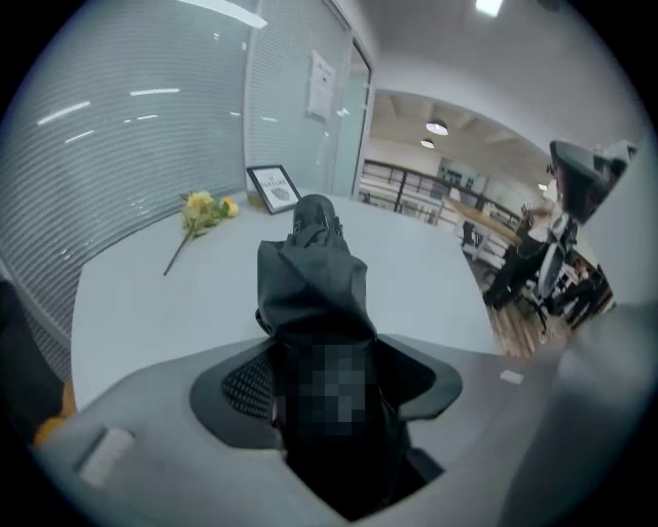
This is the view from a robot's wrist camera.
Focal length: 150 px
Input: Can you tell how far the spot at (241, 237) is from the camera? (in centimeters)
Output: 37.7 centimeters.
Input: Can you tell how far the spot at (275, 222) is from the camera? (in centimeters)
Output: 46.2 centimeters.
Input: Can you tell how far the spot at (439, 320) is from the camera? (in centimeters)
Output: 23.3 centimeters.
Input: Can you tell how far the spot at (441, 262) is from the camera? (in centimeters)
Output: 39.0 centimeters.
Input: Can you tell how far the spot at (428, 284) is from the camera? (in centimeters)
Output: 30.9 centimeters.
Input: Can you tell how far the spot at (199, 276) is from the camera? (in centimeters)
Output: 25.2 centimeters.
